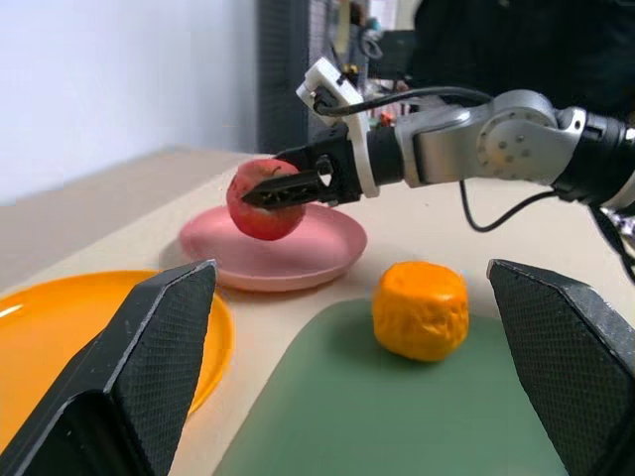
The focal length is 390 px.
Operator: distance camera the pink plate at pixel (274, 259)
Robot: I'd estimate 38.5 cm.
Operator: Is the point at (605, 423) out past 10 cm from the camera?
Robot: no
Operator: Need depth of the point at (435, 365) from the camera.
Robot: The depth is 26.8 cm.
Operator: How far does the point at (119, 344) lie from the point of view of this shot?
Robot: Approximately 6.1 cm.
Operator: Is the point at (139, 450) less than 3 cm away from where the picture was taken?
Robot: no
